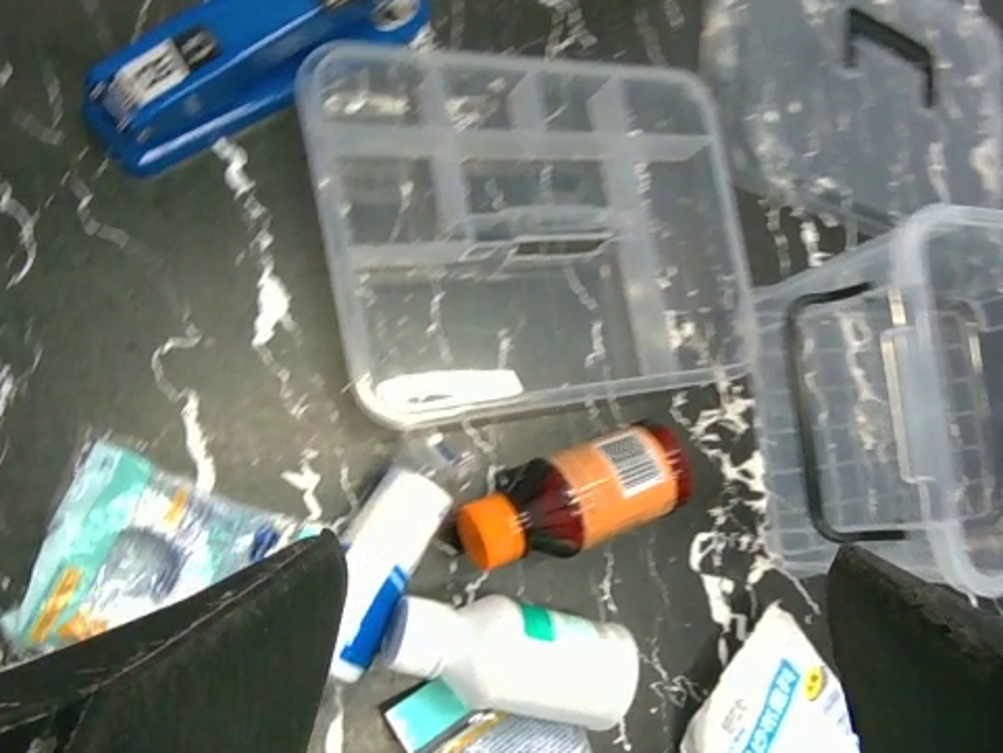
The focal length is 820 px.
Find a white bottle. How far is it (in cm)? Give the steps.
Location: (519, 658)
Endpoints: (390, 628), (634, 688)
Apparent size = √((634 − 390)² + (688 − 628)²) = 251 px
True size ≈ 10.2 cm
Distance from the camera = focal length × true size / apparent size = 820 × 10.2 / 251 = 33.3 cm
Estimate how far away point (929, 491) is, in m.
0.32
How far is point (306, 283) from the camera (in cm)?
33.2
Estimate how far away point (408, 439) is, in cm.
34.4
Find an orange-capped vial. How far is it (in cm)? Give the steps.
Location: (598, 489)
Endpoints: (461, 539), (685, 461)
Apparent size = √((685 − 461)² + (539 − 461)²) = 237 px
True size ≈ 10.3 cm
Distance from the camera = focal length × true size / apparent size = 820 × 10.3 / 237 = 35.6 cm
